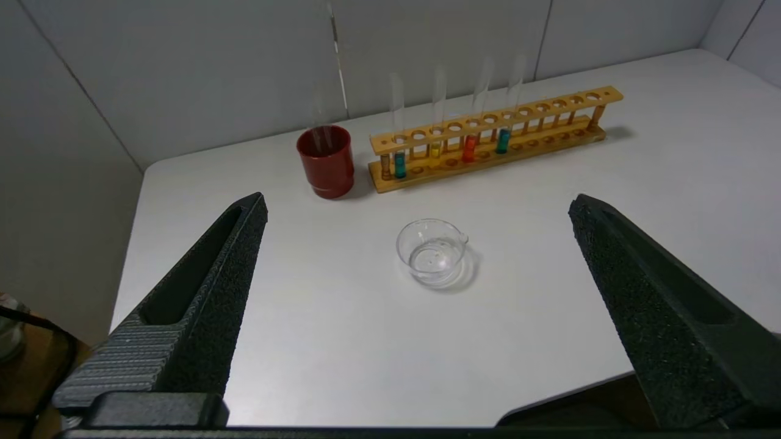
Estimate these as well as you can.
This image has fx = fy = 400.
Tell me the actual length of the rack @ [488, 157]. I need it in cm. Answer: around 39.8 centimeters
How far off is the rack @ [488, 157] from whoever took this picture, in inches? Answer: around 25.5 inches
